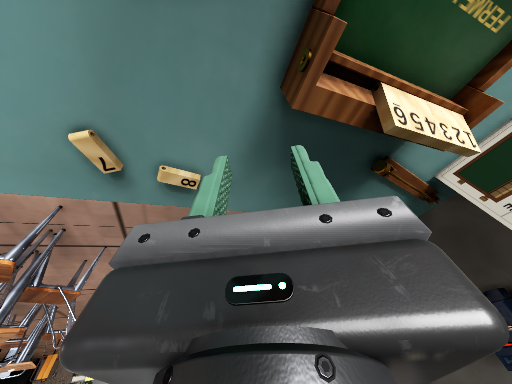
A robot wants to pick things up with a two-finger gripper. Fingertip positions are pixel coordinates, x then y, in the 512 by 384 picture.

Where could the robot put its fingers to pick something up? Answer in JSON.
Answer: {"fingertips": [[77, 150], [116, 147]]}

